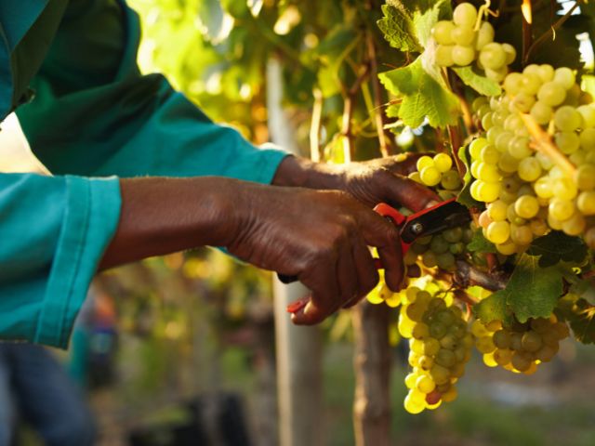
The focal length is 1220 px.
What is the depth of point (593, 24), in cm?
129.7
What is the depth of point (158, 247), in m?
1.132
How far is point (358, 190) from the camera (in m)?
1.337
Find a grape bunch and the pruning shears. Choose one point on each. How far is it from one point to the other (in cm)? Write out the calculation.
Grape bunch: at (433, 348), depth ≈ 122.7 cm
Pruning shears: at (407, 229), depth ≈ 122.0 cm
Offset across the image ≈ 12.3 cm
Depth offset = 122.7 - 122.0 = 0.7 cm
Total distance = sqrt(offset across the image^2 + depth offset^2) = sqrt(12.3^2 + 0.7^2) = 12.3 cm
